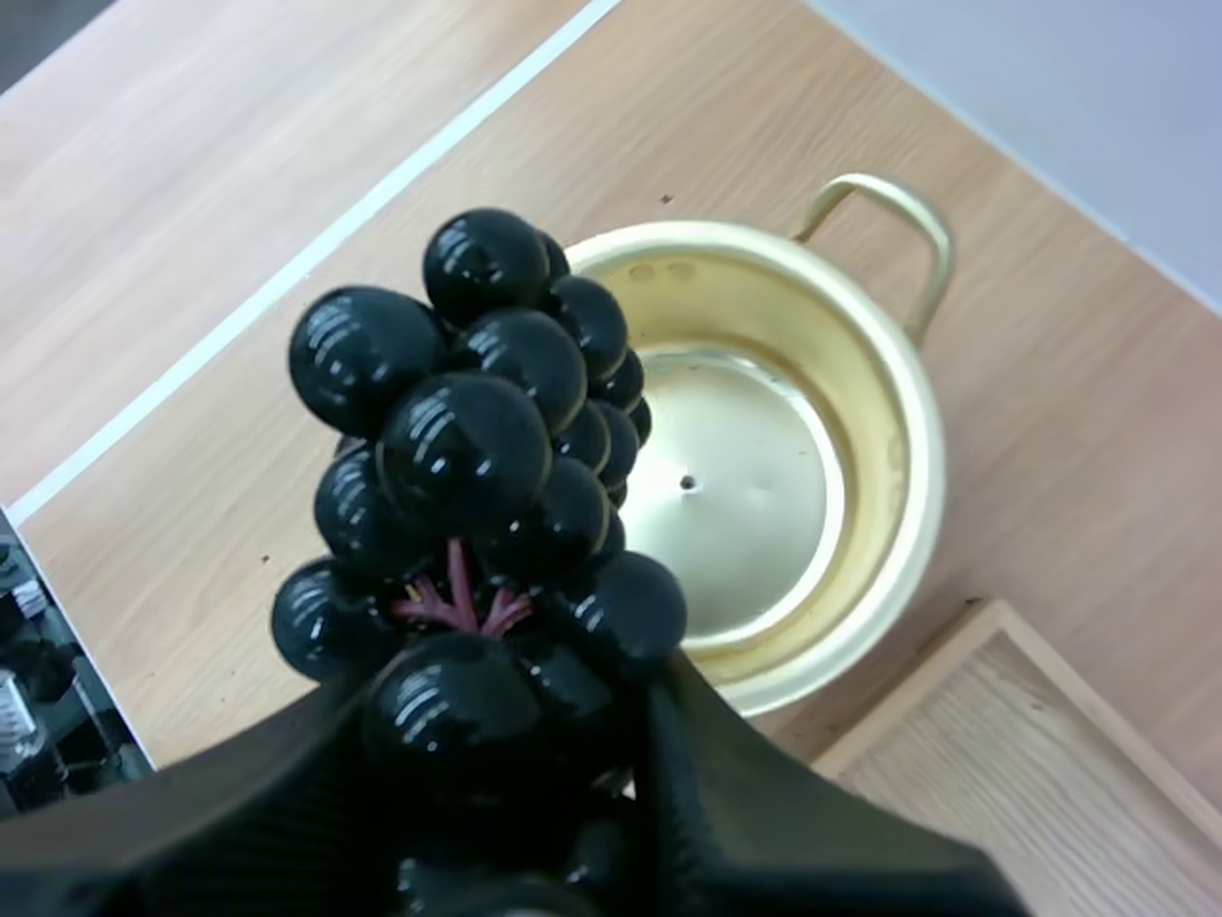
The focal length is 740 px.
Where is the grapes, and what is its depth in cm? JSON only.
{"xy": [468, 480], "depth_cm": 9.1}
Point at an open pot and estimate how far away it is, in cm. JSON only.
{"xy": [883, 449], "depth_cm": 23.2}
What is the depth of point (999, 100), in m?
0.303
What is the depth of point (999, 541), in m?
0.284
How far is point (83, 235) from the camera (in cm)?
38.5
